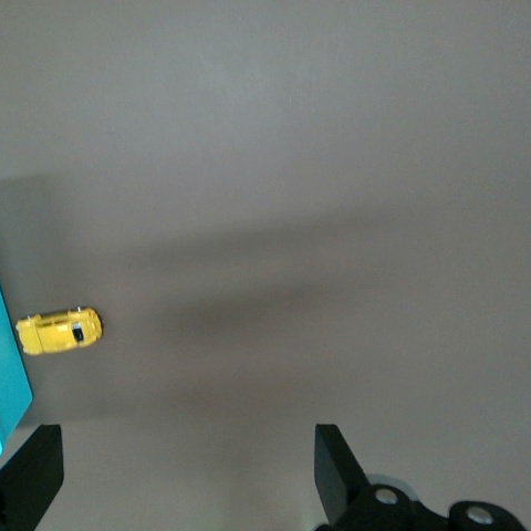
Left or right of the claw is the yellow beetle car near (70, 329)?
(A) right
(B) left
B
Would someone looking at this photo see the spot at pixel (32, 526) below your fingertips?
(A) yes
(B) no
A
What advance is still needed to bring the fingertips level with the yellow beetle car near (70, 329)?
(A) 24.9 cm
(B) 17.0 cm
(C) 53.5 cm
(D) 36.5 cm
D
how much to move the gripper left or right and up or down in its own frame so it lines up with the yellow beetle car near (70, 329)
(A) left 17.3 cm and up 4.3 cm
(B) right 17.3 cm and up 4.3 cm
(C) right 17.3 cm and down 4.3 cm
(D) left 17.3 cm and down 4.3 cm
D
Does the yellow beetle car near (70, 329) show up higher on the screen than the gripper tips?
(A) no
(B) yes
B
